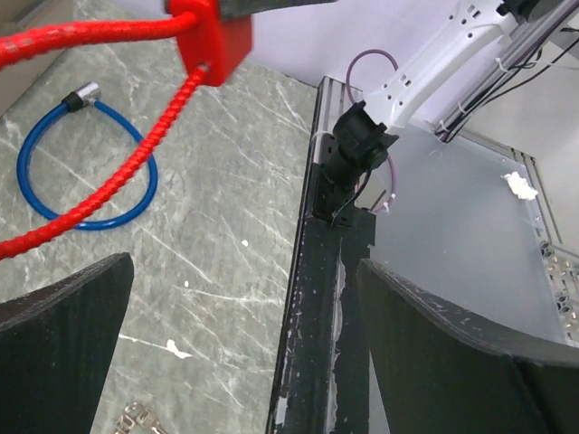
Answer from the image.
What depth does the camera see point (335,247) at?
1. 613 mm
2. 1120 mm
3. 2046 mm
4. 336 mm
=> 1. 613 mm
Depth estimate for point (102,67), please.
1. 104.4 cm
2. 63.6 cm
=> 2. 63.6 cm
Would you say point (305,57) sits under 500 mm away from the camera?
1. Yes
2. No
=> 2. No
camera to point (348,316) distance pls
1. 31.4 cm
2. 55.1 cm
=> 2. 55.1 cm
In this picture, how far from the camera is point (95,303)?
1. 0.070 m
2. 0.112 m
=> 2. 0.112 m
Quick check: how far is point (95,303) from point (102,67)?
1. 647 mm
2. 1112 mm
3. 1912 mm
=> 1. 647 mm
